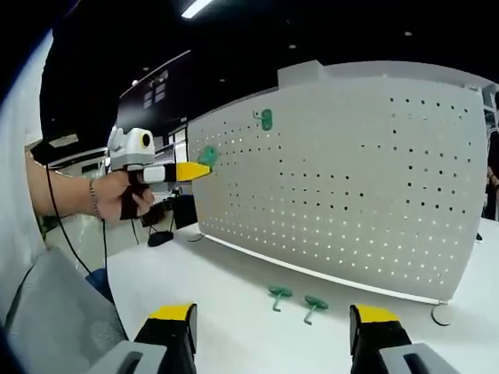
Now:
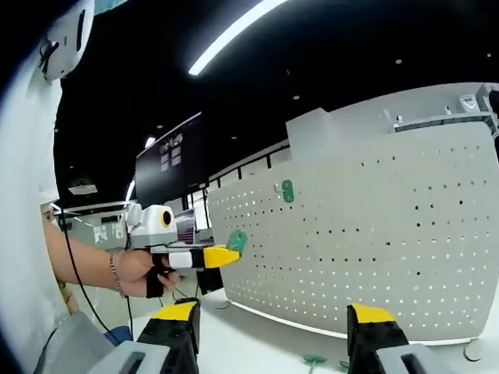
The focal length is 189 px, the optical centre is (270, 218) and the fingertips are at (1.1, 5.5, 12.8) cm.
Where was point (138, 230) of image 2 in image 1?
[118, 153]
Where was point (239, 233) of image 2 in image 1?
[211, 149]
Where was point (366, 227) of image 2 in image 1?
[340, 175]
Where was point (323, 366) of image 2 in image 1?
[288, 300]
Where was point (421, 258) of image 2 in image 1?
[392, 215]
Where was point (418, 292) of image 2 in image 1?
[386, 249]
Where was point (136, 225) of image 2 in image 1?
[116, 149]
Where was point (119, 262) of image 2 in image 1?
[98, 185]
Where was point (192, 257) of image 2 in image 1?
[165, 171]
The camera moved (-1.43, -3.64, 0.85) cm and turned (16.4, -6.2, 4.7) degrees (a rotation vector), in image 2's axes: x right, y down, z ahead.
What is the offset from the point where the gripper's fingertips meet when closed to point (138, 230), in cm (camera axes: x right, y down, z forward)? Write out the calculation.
Same point in image 1: (118, 153)
Lens distortion: too large to triangulate
Estimated depth ≈ 23.7 cm
Right of the camera ≈ -20.3 cm
Down from the camera ≈ 1.9 cm
From the fingertips = (right, down, depth) − fingertips = (-20.3, 1.9, 23.7) − (1.1, 5.5, 12.8) = (-21.4, -3.6, 10.9) cm
Is that point where the fingertips would close? no
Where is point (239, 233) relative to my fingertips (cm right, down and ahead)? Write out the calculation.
Same point in image 1: (211, 149)
Lens distortion: too large to triangulate
Estimated depth ≈ 26.0 cm
Right of the camera = (x − centre x) × depth ÷ focal length = (239 − 270) × 26.0 ÷ 189 = -4.3 cm
Down from the camera = (y − centre y) × depth ÷ focal length = (233 − 218) × 26.0 ÷ 189 = 2.1 cm
From the fingertips = (right, down, depth) − fingertips = (-4.3, 2.1, 26.0) − (1.1, 5.5, 12.8) = (-5.4, -3.4, 13.2) cm
Is that point where the fingertips would close? no
